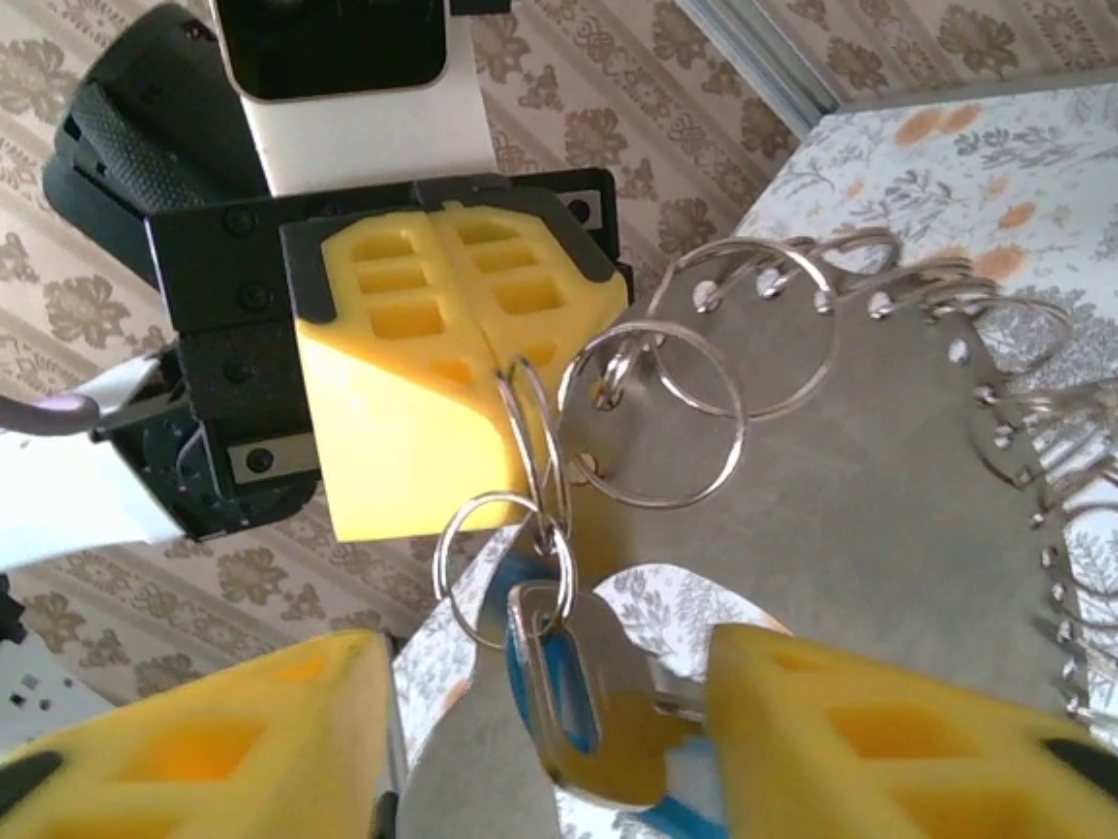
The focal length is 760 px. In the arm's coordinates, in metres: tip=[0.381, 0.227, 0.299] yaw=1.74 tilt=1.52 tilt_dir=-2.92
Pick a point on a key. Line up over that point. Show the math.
Key: pixel (590, 723)
Going straight down, the gripper lands at: (546, 661)
Gap right in the image ≈ 0.002 m
Gap up in the image ≈ -0.007 m
Image right, in the arm's axes = (cos(yaw), sin(yaw)) = (cos(1.74), sin(1.74)) = (-0.168, 0.986)
Image up, in the arm's axes = (-sin(yaw), cos(yaw)) = (-0.986, -0.168)
Move = gap right × image right + gap up × image up = 0.002 × (-0.168, 0.986) + (-0.007) × (-0.986, -0.168) = (0.007, 0.003) m
New position = tip + move = (0.381, 0.227) + (0.007, 0.003) = (0.388, 0.230) m
Length of the move = √(0.007² + 0.003²) = 0.008 m
Lined up before the move (within 0.02 m)? 0.008 < 0.02, so yes
